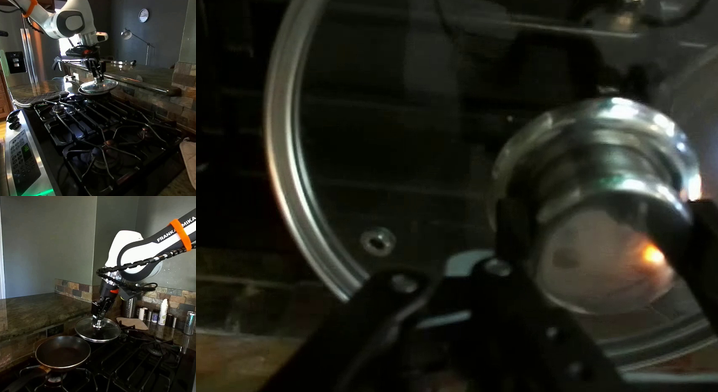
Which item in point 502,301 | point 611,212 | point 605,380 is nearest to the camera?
point 605,380

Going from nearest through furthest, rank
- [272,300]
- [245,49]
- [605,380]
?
[605,380], [245,49], [272,300]

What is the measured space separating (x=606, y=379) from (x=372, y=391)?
37 mm

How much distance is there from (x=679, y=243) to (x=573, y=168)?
33mm

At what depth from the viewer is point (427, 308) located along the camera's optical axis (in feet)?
0.384

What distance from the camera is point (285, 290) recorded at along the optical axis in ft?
1.520

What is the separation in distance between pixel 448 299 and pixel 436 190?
0.092m

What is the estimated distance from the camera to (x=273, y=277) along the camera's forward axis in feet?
1.528

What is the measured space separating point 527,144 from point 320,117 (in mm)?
68

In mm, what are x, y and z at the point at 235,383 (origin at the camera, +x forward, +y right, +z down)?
(405, -141, 119)

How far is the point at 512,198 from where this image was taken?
0.567ft

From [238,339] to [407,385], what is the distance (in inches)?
13.59

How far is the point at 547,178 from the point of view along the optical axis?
162mm

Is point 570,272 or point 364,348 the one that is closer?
point 364,348

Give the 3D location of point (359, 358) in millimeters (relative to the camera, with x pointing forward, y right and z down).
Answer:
(99, -15, 25)

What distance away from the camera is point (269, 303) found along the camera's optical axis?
17.86 inches

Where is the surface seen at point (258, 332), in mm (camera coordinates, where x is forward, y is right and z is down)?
(435, -136, 93)

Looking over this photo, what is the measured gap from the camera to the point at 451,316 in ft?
0.388

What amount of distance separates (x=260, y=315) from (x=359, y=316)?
363 millimetres

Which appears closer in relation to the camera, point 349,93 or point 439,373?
point 439,373

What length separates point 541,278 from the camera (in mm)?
162

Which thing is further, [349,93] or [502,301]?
[349,93]

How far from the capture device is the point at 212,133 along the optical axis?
0.348 m
